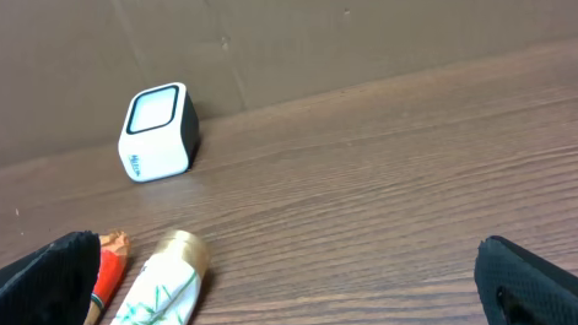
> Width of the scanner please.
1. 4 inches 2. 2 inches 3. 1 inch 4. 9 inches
1
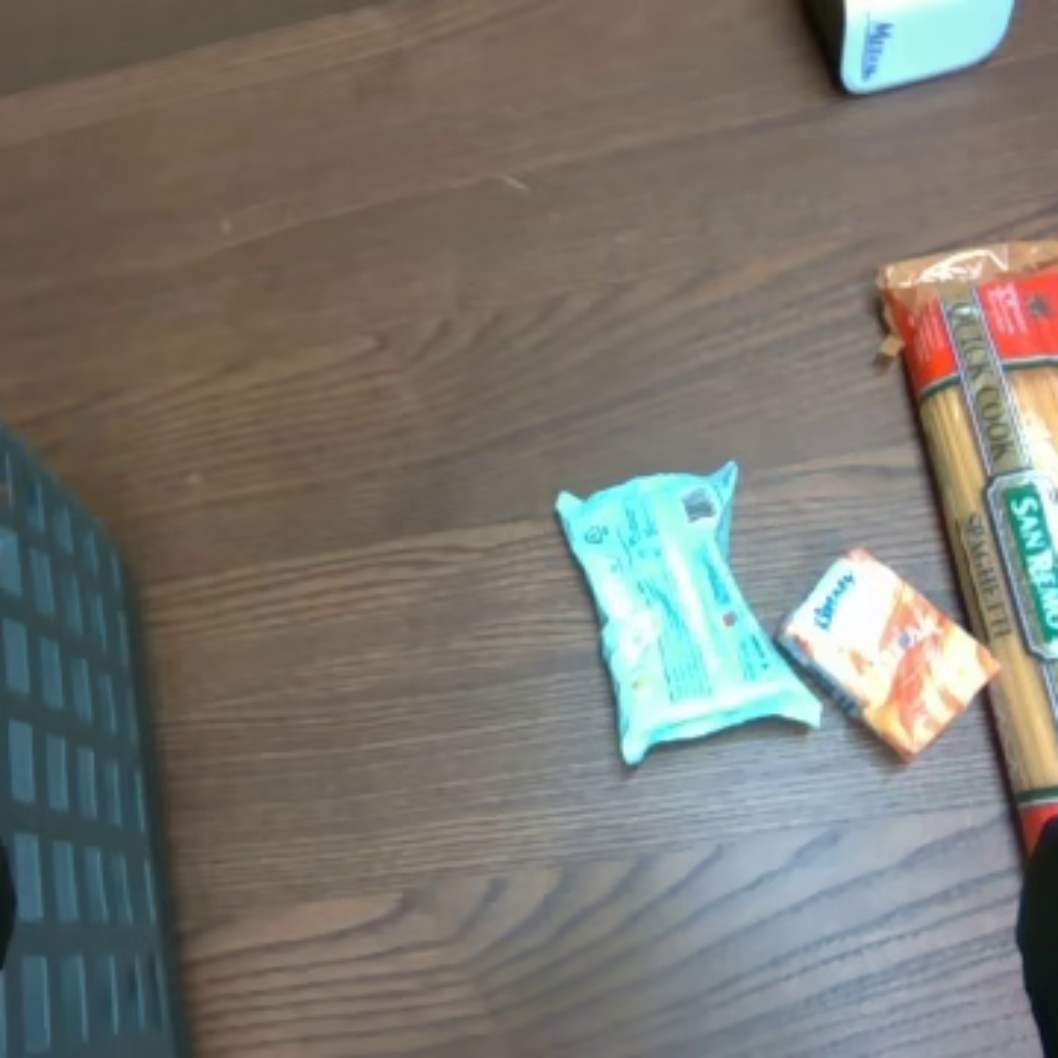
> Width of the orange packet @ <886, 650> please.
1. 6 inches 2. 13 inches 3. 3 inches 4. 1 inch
3
